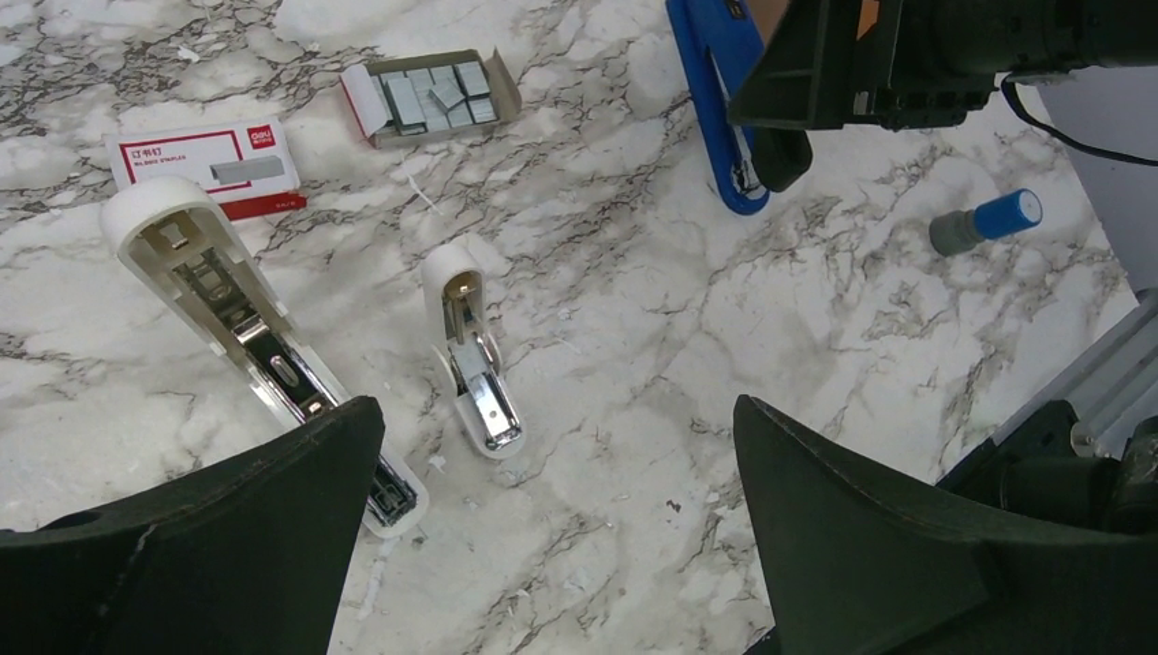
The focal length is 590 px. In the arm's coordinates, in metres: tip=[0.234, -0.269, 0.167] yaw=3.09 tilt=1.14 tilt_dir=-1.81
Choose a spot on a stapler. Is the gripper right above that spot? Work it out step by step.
Stapler: at (464, 344)
Where the gripper would land: (448, 439)
Offset right in the image ≈ -0.001 m
Offset up in the image ≈ 0.040 m
Image right, in the arm's axes = (cos(yaw), sin(yaw)) = (cos(3.09), sin(3.09)) = (-0.999, 0.052)
Image up, in the arm's axes = (-sin(yaw), cos(yaw)) = (-0.052, -0.999)
Move = offset right × image right + offset up × image up = -0.001 × (-0.999, 0.052) + 0.040 × (-0.052, -0.999) = (-0.001, -0.040) m
Target = tip + move = (0.234, -0.269) + (-0.001, -0.040) = (0.233, -0.309) m
Length of the move = √((-0.001)² + (-0.040)²) = 0.040 m
Lined up (within 0.02 m)? 0.040 ≥ 0.02, so no
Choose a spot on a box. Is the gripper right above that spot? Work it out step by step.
Box: at (359, 85)
Where the gripper would land: (448, 439)
Offset right in the image ≈ -0.055 m
Offset up in the image ≈ 0.165 m
Image right, in the arm's axes = (cos(yaw), sin(yaw)) = (cos(3.09), sin(3.09)) = (-0.999, 0.052)
Image up, in the arm's axes = (-sin(yaw), cos(yaw)) = (-0.052, -0.999)
Move = offset right × image right + offset up × image up = -0.055 × (-0.999, 0.052) + 0.165 × (-0.052, -0.999) = (0.046, -0.168) m
Target = tip + move = (0.234, -0.269) + (0.046, -0.168) = (0.280, -0.437) m
Length of the move = √(0.046² + (-0.168)²) = 0.174 m
Lined up (within 0.02 m)? 0.174 ≥ 0.02, so no
